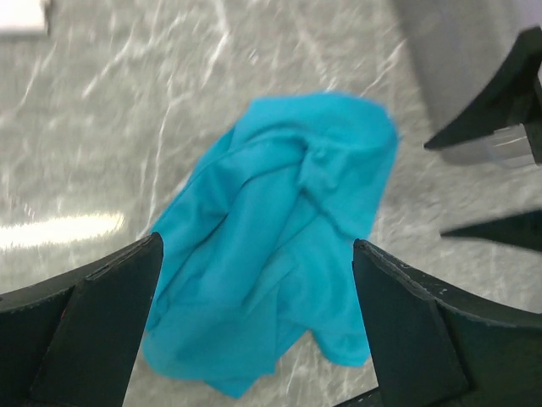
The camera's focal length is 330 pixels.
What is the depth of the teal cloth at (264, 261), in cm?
33.9
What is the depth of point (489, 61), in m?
0.41
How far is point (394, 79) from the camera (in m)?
0.49
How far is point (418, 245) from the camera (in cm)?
45.2
